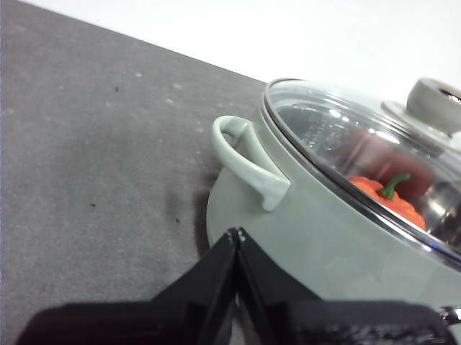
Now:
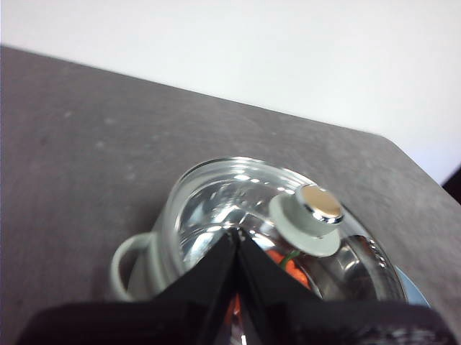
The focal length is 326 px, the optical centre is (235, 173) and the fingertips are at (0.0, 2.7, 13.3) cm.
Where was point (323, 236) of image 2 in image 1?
[452, 135]
